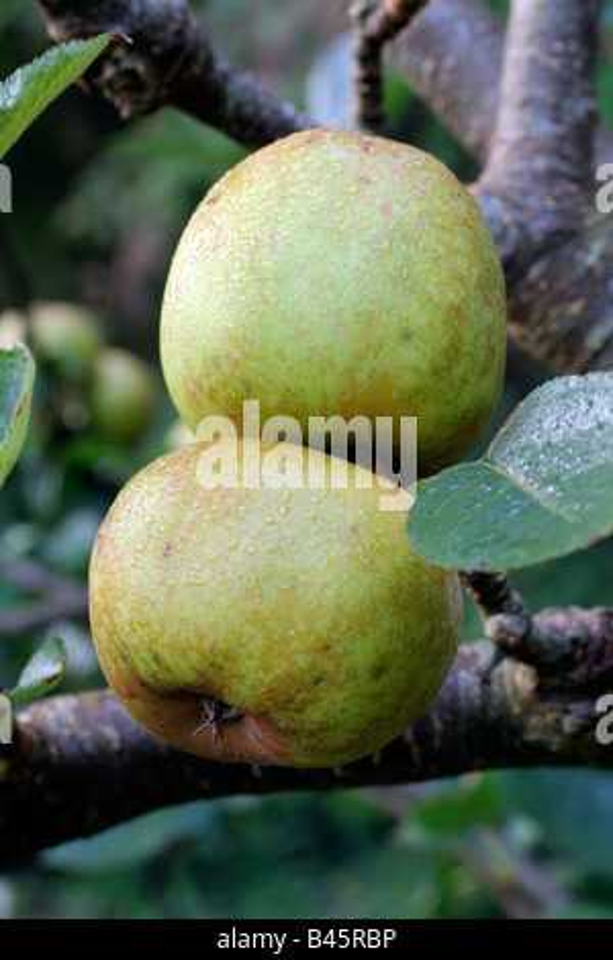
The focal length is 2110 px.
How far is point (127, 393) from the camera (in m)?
1.808
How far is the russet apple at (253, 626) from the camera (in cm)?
39.2
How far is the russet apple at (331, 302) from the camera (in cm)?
40.6
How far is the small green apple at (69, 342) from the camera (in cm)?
184.8
